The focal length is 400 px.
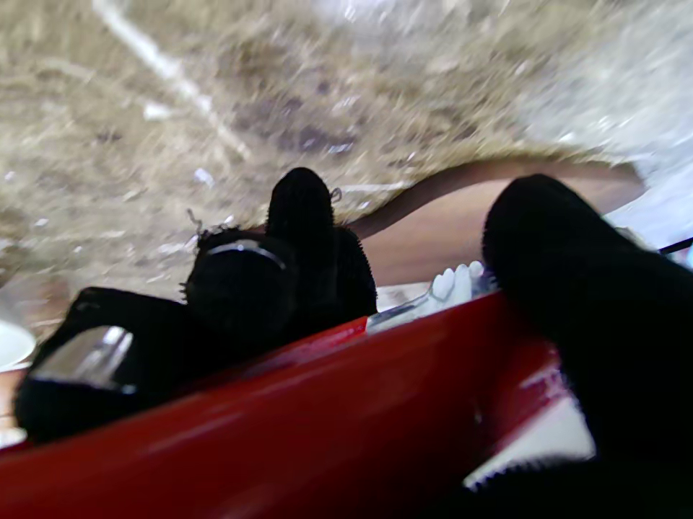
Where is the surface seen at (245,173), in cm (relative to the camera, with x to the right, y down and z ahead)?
(-4.7, -4.0, 17.9)

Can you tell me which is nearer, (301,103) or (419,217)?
(301,103)

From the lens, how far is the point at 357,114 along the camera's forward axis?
164mm

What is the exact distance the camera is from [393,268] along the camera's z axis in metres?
0.382

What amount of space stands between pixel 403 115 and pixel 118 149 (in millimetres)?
117

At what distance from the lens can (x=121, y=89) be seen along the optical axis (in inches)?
4.56

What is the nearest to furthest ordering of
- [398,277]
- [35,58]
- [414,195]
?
[35,58]
[414,195]
[398,277]

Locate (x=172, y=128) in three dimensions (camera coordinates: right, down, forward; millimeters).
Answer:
(-64, -49, 139)

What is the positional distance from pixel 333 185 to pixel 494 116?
0.276ft

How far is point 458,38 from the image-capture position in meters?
0.142

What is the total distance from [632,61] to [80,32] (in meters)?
0.216

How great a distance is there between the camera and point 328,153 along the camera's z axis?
184 millimetres

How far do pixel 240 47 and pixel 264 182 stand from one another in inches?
3.10

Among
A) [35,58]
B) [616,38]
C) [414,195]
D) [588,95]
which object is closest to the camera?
[35,58]

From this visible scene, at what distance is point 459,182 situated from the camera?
0.773 feet

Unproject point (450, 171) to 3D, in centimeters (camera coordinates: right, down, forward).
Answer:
(5.9, -5.1, 23.7)

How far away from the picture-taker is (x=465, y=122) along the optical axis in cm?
19.4

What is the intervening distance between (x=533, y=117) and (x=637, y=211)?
320 millimetres

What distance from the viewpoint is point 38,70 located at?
0.101 meters

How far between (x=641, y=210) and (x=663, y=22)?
338 millimetres

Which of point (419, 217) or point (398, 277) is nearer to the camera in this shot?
point (419, 217)

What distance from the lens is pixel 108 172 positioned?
0.150m

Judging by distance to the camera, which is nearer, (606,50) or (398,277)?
(606,50)
